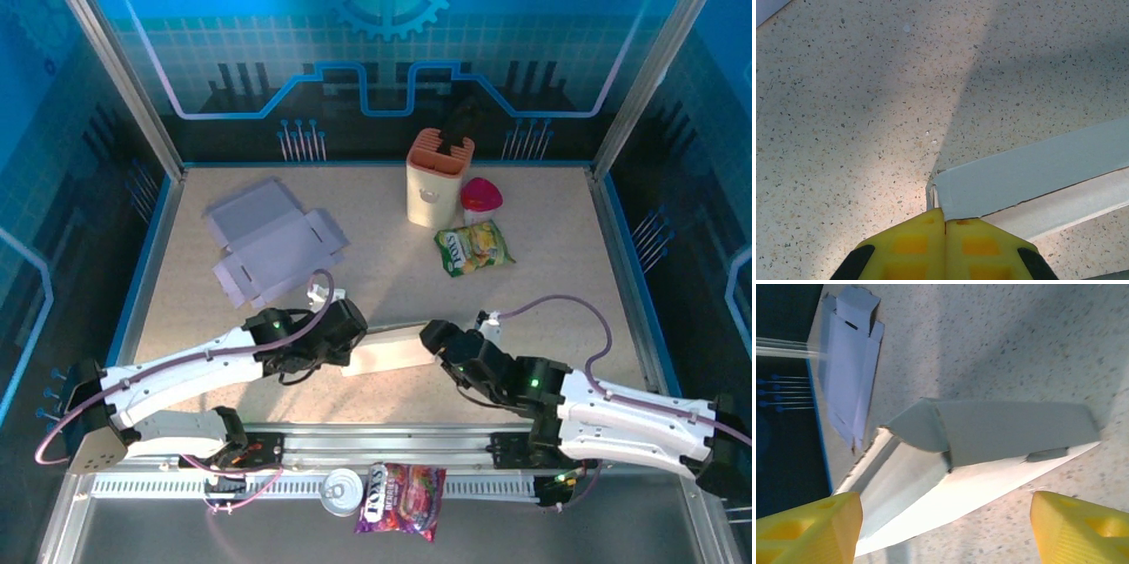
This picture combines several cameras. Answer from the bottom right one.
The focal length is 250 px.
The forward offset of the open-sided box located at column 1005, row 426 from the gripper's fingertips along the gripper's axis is 0.031 m.
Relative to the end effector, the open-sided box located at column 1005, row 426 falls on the right.
